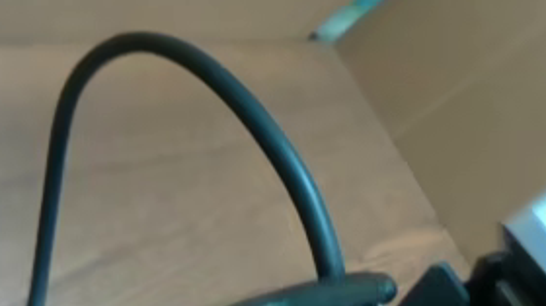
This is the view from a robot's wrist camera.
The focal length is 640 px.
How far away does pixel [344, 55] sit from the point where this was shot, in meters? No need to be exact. 1.17
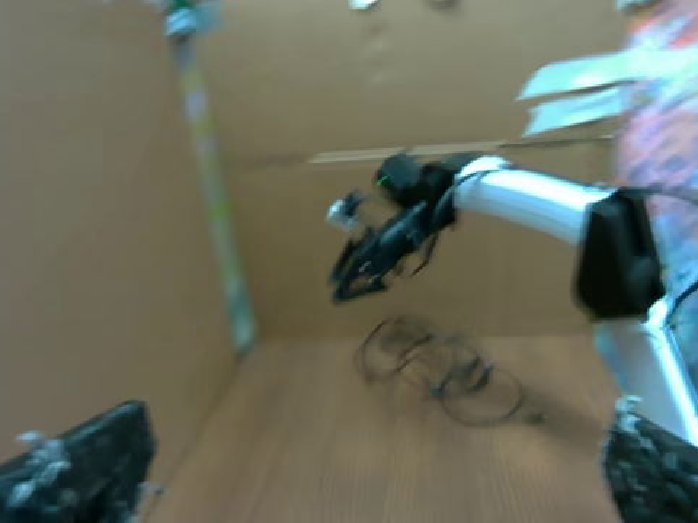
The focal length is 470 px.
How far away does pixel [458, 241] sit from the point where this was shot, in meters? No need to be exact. 1.00
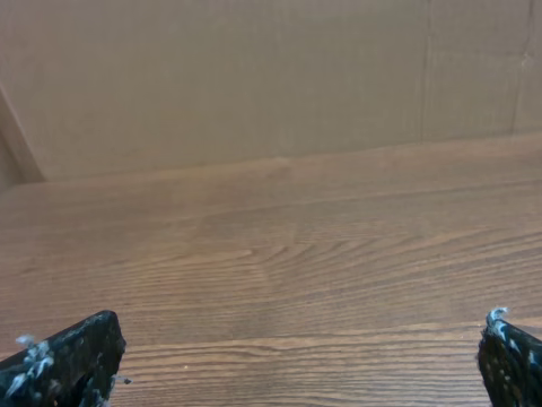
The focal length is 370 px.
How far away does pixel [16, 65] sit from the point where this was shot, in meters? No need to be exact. 0.60
